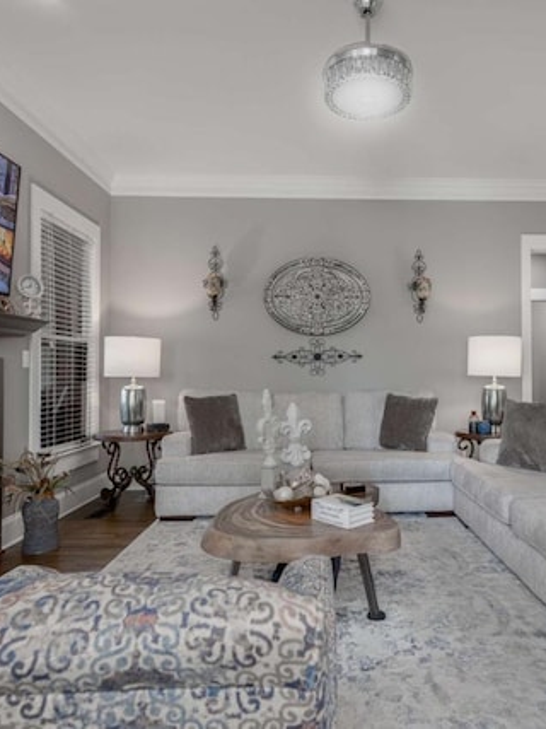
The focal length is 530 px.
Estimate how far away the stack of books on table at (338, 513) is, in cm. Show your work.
Opposite edges: (311, 504), (374, 518)
Physical size ≈ 27.9 cm
Apparent size = √((374 - 311)² + (518 - 504)²) = 65 px
Depth = focal length × physical size / apparent size = 530 × 27.9 / 65 = 227.5 cm
